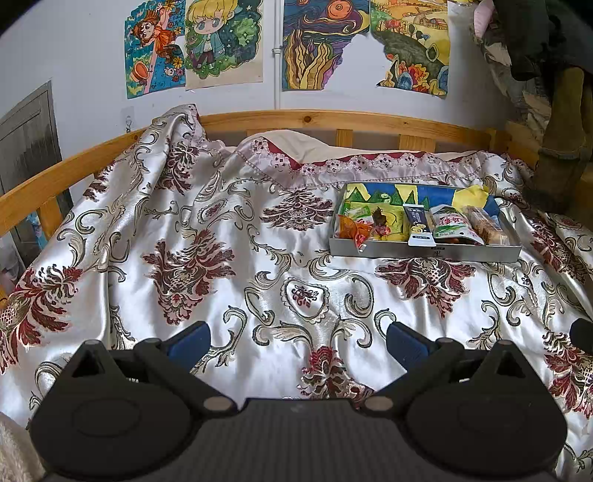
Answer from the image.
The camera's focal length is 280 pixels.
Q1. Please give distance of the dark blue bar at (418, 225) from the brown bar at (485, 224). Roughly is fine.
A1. 14 centimeters

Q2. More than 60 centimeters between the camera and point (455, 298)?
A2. no

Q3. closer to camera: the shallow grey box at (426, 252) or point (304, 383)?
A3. point (304, 383)

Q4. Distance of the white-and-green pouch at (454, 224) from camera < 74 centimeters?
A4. yes

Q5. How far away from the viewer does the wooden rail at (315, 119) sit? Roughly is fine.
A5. 72 centimeters

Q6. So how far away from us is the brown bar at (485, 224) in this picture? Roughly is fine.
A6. 43 centimeters

